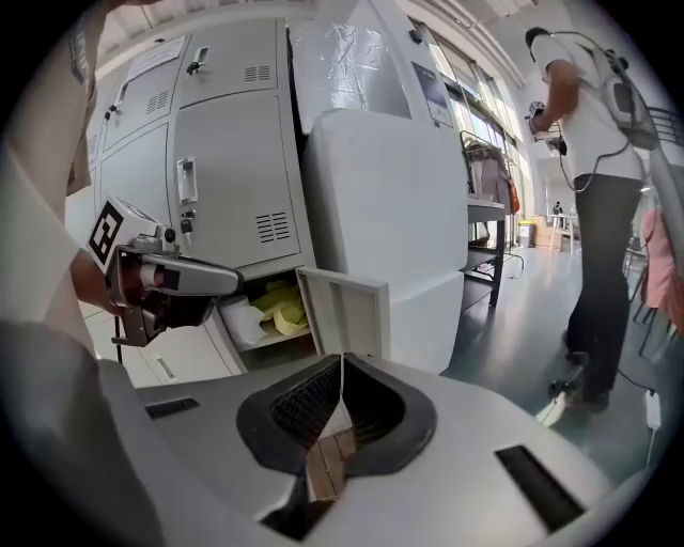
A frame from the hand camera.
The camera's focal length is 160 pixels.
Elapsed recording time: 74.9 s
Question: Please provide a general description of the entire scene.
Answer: A wide-angle view from a gripper shows a bank of grey lockers, with one lower door open to reveal yellow-green and white items inside. Another hand-held device bearing a black-and-white square marker is on the left. On the right, a person in a white top and dark trousers stands on a smooth floor near tall windows.

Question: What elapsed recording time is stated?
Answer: The stated elapsed recording time is 74.9 seconds.

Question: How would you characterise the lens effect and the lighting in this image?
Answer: Strong fisheye distortion with bright daylight.

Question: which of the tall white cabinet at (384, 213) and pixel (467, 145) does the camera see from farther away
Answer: Pixel (467, 145)

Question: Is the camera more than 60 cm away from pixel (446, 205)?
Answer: Nope

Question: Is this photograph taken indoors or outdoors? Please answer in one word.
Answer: Indoors

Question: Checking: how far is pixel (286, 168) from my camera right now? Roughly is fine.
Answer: 32 cm

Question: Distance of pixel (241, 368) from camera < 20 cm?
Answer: Nope

